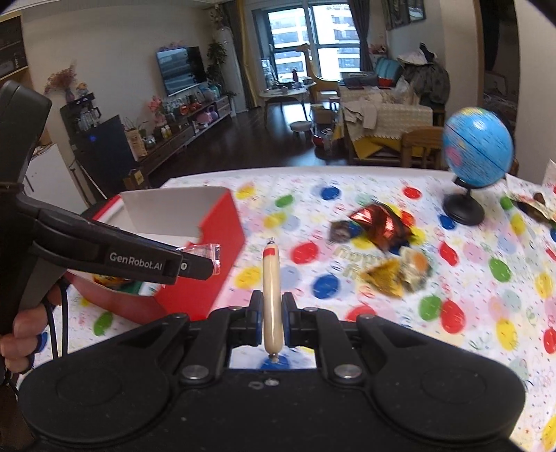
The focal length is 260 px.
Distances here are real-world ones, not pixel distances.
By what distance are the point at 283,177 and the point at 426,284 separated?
406mm

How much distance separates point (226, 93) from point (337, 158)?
2.838 metres

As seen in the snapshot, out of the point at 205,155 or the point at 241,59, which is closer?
the point at 205,155

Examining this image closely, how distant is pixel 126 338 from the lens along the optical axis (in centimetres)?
6.8

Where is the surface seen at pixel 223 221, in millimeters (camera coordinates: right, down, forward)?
(-72, -22, 371)

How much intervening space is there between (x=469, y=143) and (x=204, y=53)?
464.4 cm

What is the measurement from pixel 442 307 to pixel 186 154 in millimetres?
3387

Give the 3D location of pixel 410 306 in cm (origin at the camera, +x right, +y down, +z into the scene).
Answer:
(17.8, 9.0, 29.4)

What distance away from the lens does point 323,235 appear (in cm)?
42.8

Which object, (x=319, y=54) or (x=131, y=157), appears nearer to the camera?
(x=131, y=157)

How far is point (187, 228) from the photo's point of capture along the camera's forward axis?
47.6 centimetres

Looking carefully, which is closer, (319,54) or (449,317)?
(449,317)

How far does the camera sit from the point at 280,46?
12.788ft

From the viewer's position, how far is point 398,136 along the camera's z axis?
1.689 m

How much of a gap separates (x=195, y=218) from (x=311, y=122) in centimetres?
266.7

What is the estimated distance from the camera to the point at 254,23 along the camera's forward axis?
3604 millimetres

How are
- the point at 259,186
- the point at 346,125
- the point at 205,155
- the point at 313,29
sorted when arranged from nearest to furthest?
the point at 259,186 < the point at 346,125 < the point at 205,155 < the point at 313,29

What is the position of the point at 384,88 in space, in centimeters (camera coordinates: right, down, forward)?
(112.6, -149.6, 213.0)

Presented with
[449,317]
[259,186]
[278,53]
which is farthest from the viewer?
[278,53]

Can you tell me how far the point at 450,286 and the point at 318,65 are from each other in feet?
16.125

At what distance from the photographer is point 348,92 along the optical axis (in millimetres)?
2177

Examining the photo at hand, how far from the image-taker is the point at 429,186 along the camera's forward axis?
19.07 inches

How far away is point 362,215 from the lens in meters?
0.381
